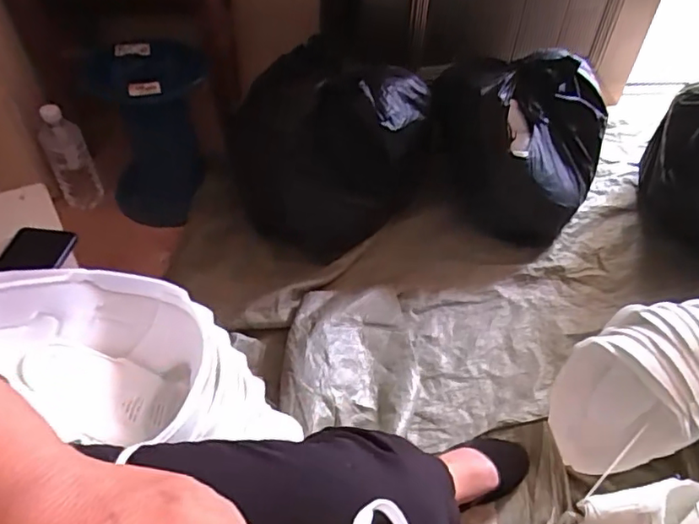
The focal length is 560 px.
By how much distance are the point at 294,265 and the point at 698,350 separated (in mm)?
708

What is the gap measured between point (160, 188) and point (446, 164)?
0.558 meters

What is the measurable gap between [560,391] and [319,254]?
49.6 centimetres

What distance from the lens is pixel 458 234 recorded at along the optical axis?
1.133 m

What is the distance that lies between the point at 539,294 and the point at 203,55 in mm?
764

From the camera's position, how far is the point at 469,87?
106.5cm

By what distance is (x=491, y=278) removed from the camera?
1087 mm

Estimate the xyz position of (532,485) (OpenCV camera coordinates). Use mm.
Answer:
(273, 334, 810)

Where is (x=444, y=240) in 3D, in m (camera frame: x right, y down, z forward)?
(0.196, -0.043, 1.135)

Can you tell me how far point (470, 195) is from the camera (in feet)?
3.571

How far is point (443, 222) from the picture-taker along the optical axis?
112.1 cm

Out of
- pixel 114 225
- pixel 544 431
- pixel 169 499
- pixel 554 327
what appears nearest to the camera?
pixel 169 499

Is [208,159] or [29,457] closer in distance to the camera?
[29,457]

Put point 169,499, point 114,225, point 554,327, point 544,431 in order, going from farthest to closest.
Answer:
point 114,225, point 554,327, point 544,431, point 169,499

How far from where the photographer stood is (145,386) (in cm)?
56.7

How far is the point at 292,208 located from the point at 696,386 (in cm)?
73.8

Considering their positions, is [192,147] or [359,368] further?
[192,147]

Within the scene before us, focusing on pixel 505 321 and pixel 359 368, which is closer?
pixel 359 368

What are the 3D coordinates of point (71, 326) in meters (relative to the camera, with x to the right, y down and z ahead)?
(-0.243, 0.058, 0.522)

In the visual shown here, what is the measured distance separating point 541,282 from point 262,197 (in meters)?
0.569

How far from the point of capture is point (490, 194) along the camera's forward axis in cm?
108.7

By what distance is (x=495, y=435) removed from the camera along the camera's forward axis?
851mm

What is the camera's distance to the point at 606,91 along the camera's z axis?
1.496 m
